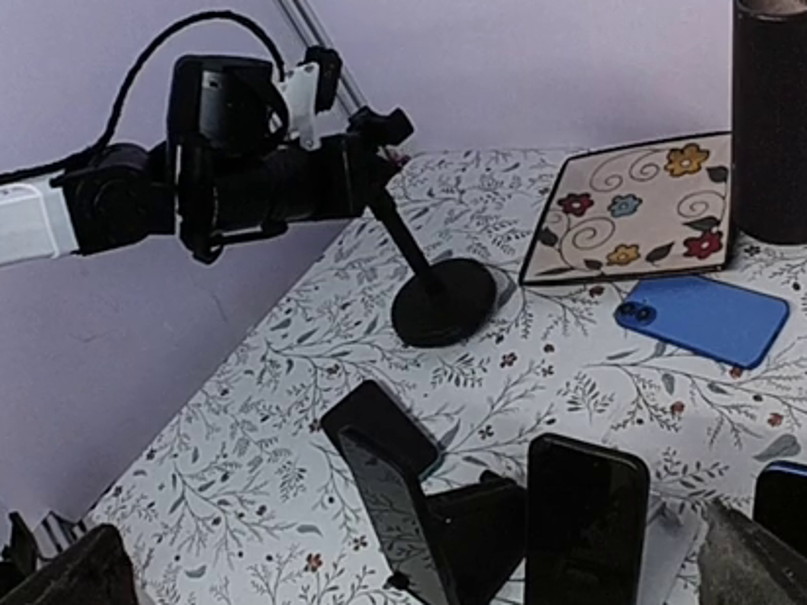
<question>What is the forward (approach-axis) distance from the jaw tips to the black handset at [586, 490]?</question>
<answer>The black handset at [586, 490]: 16.4 centimeters.</answer>
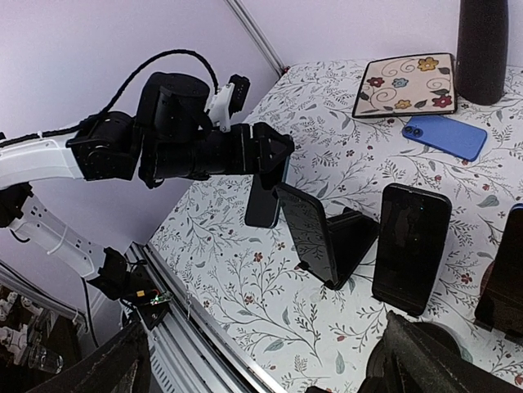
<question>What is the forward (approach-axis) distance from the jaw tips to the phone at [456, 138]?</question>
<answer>The phone at [456, 138]: 30.9 centimeters.</answer>
